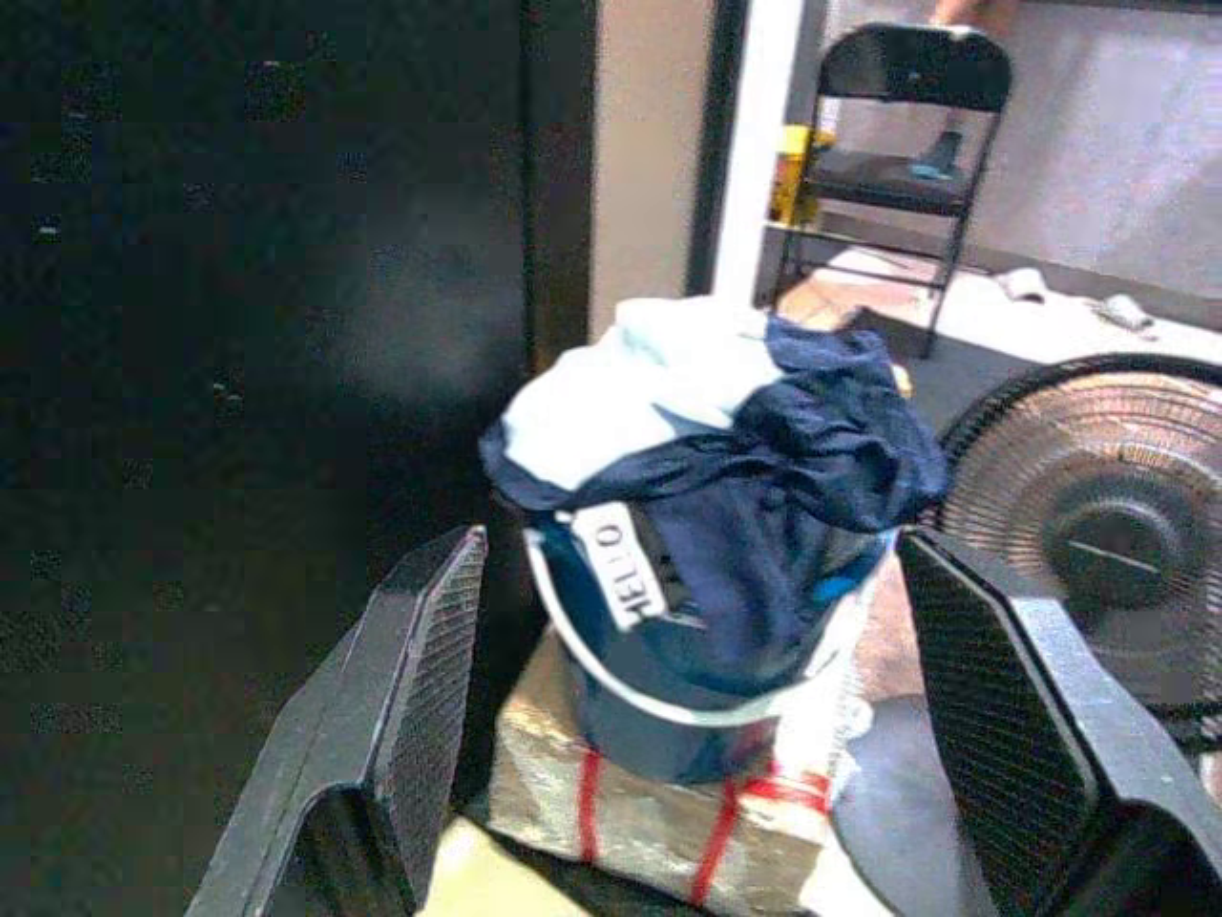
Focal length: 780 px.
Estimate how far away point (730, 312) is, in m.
0.60
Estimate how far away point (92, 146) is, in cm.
36.0
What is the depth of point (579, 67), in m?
0.65
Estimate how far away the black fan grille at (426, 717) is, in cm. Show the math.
Actual size ≈ 3.3 cm
Edge pixels: (398, 847), (461, 558)
Apparent size = √((461 - 398)² + (847 - 558)²) = 296 px
Depth = focal length × actual size / apparent size = 780 × 3.3 / 296 = 8.7 cm
